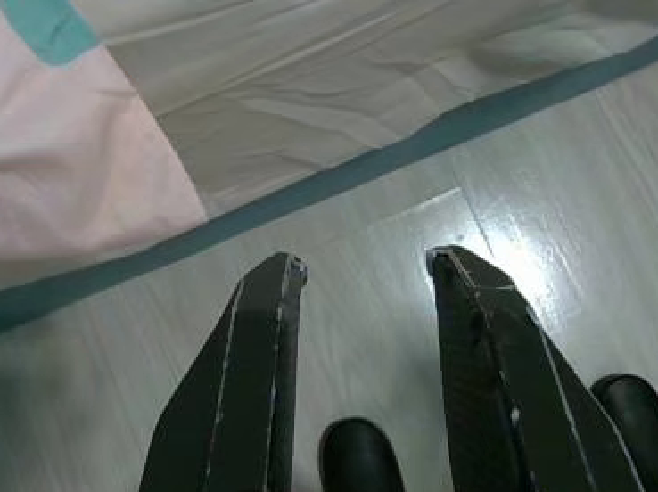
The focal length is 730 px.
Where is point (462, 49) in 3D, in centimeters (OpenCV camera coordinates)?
(7.4, -10.9, 39.0)

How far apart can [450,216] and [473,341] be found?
1.975 feet

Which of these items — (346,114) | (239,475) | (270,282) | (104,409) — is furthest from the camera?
(104,409)

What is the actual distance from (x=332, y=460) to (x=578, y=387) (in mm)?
604

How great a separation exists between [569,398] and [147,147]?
0.516 feet

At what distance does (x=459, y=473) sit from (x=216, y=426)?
3.3 cm

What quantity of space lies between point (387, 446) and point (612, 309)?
0.795ft

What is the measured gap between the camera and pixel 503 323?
0.279ft

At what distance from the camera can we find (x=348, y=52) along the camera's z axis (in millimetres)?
328

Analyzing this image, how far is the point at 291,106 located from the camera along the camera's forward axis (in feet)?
1.198

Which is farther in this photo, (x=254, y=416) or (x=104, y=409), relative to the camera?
(x=104, y=409)

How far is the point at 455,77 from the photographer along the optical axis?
17.00 inches

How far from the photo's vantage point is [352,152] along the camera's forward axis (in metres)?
0.477

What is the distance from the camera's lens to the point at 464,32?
1.200 ft

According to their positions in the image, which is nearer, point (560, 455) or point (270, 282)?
point (560, 455)

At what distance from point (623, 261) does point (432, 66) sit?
0.373 meters

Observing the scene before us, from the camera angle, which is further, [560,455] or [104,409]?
[104,409]

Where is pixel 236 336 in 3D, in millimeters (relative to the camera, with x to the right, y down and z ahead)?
(-11, 11, 86)

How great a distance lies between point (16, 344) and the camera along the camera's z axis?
2.197ft

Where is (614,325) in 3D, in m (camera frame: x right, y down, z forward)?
(0.263, 0.072, 0.669)

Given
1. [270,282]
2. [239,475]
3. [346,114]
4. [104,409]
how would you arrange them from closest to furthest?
1. [239,475]
2. [270,282]
3. [346,114]
4. [104,409]

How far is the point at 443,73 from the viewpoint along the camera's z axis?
1.360ft

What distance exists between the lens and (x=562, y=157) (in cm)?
68.8
